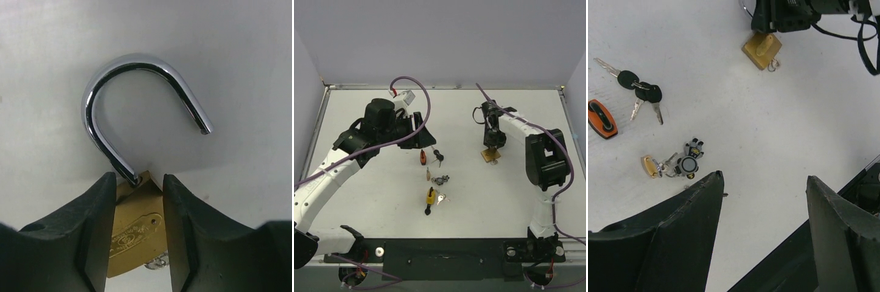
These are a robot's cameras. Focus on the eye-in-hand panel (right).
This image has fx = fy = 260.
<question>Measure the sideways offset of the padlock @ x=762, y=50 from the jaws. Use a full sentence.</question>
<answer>The side offset from the fingertips to the padlock @ x=762, y=50 works out to 0.6 inches left.</answer>
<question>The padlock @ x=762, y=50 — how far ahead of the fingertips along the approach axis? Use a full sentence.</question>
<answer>Projected onto the approach axis, the distance from the fingertips to the padlock @ x=762, y=50 comes to 12.9 inches.</answer>
